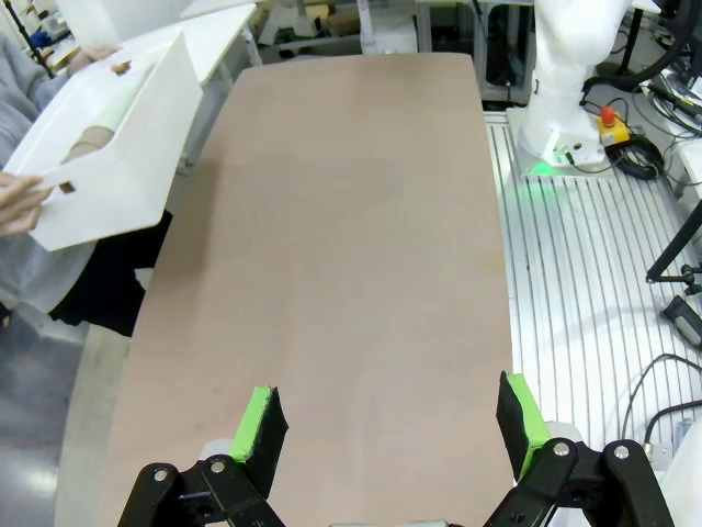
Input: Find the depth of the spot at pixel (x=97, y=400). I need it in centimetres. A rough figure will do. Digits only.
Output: 150
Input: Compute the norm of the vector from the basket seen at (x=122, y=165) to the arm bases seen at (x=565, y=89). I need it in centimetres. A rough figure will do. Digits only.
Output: 80
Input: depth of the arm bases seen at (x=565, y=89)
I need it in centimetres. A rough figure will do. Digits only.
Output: 68
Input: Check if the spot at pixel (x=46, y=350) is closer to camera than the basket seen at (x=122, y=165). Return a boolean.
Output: false
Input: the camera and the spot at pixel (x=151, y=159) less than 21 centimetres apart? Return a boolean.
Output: false
